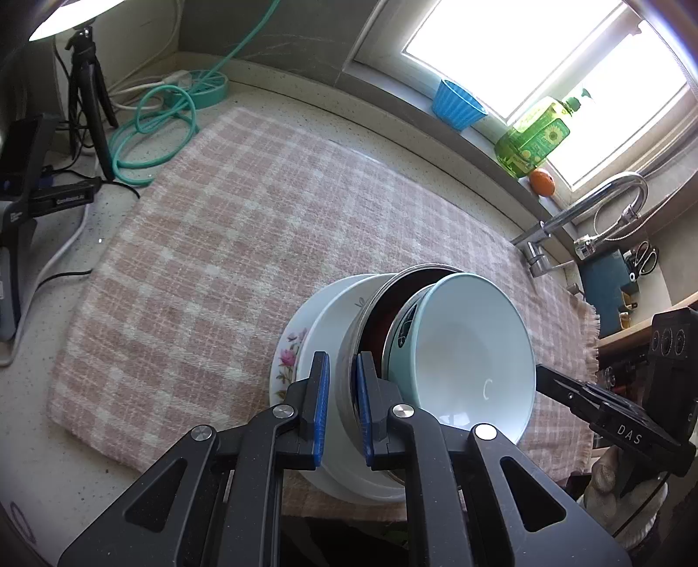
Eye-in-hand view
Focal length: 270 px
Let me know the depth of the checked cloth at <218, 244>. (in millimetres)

221 millimetres

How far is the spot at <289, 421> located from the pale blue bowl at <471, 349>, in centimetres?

12.9 centimetres

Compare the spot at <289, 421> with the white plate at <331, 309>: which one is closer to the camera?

The spot at <289, 421>

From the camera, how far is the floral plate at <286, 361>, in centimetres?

18.3 centimetres

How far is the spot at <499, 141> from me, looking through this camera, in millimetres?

454 millimetres

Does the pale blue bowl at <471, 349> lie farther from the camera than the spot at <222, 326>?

No

